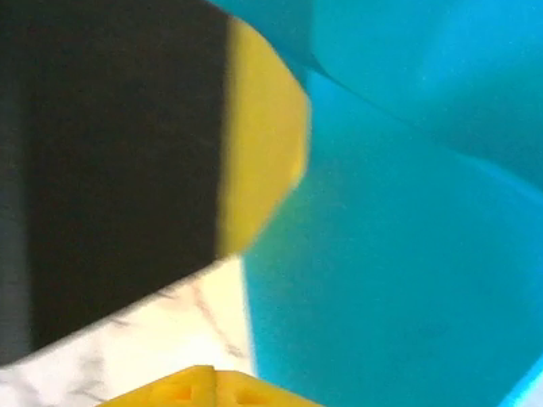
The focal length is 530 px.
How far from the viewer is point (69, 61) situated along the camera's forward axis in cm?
6.0

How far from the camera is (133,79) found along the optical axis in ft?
0.214

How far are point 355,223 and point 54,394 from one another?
0.322 feet

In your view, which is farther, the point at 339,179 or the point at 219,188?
the point at 339,179

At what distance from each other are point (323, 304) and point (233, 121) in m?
0.048

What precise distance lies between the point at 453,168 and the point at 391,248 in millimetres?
18

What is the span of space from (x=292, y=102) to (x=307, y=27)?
0.088ft

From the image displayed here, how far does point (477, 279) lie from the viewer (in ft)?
0.313

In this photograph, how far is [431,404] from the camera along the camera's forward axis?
94 millimetres

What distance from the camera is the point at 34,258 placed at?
0.210 feet

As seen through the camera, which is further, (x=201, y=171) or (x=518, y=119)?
(x=518, y=119)

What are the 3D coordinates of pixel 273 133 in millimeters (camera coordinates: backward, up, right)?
(-86, 11, 0)

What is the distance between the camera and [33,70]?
58 millimetres

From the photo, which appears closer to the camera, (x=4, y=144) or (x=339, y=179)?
(x=4, y=144)

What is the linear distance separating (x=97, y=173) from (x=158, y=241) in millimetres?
13

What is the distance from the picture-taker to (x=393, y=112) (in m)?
0.104

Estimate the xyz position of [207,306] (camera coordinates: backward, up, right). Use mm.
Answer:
(-122, -24, -15)

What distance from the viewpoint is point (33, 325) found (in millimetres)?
66

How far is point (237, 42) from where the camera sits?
2.87 inches

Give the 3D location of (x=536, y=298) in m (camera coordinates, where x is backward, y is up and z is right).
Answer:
(-0.091, -0.015, 0.043)
